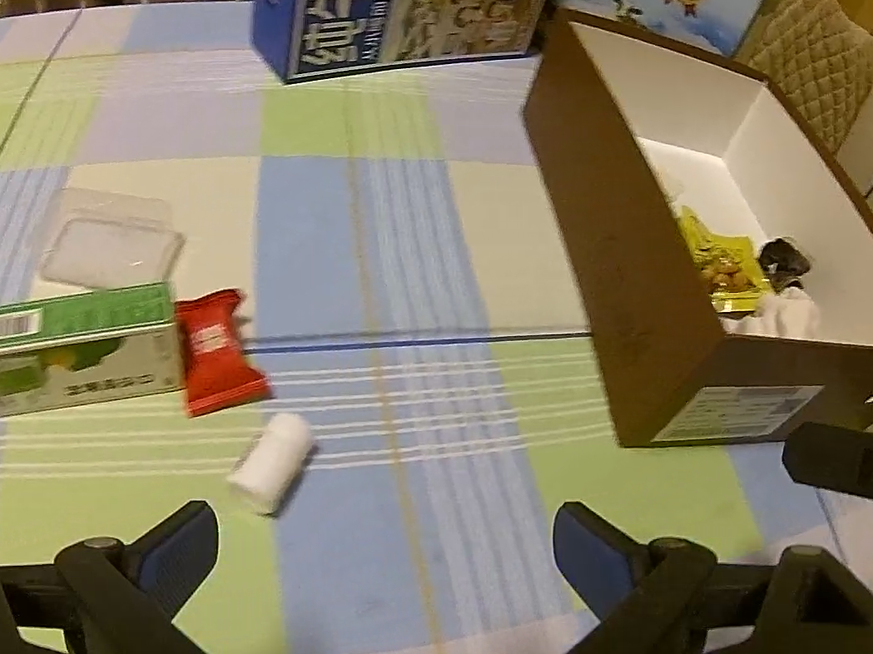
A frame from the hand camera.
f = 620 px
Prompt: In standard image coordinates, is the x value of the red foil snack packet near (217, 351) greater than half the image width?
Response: no

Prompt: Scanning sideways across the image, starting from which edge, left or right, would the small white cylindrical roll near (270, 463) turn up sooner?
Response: left

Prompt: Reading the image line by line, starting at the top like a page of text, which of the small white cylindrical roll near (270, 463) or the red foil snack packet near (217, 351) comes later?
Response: the small white cylindrical roll

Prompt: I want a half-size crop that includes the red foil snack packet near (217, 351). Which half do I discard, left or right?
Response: right

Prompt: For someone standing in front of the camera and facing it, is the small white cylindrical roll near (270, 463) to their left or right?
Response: right

